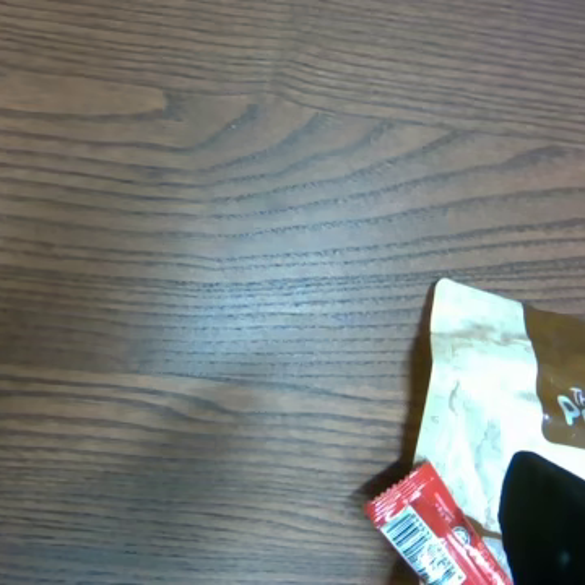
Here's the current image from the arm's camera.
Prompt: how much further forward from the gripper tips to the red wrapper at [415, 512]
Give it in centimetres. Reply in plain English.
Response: 8.1 centimeters or so.

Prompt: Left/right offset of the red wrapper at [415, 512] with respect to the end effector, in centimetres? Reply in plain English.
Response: Best guess: 8.1 centimeters right.

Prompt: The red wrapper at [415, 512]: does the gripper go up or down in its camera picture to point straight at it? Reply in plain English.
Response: Down, in the camera frame.

